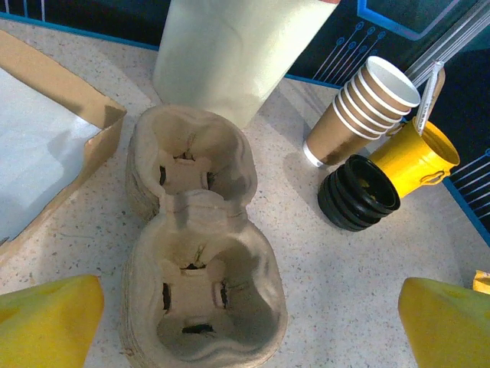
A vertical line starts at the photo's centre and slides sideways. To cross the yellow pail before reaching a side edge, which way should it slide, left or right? right
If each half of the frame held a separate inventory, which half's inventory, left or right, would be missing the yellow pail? left
